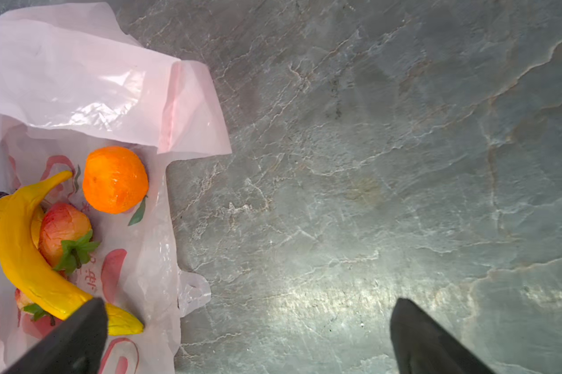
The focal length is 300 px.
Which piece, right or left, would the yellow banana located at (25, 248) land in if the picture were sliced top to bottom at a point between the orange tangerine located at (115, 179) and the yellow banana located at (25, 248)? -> left
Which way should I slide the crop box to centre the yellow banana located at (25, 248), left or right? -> left
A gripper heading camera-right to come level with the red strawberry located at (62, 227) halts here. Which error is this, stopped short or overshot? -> overshot
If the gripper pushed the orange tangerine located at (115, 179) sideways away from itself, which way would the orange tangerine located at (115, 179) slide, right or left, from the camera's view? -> left
